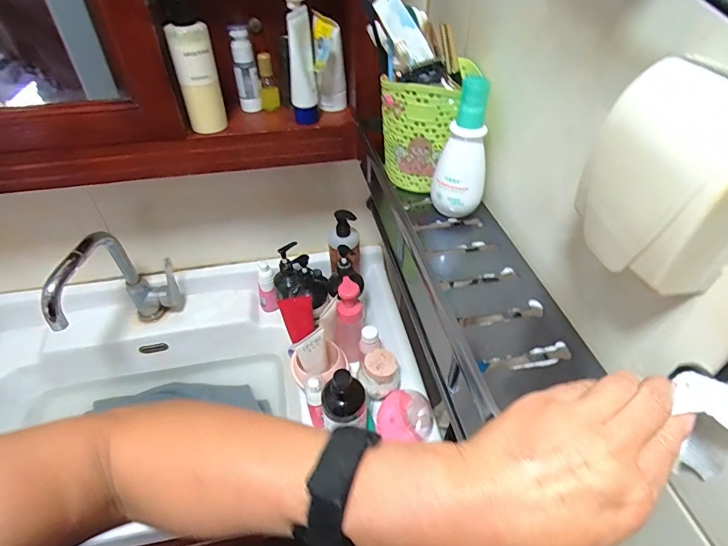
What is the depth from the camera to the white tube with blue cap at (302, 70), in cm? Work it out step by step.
Opposite edges: (298, 0), (306, 125)
True span across the view ≈ 17.9 cm
Apparent span = sqrt((306 - 298)^2 + (125 - 0)^2) = 125 px
Focal length ≈ 430 px
Depth = focal length * true span / apparent span = 430 * 17.9 / 125 = 61.6 cm
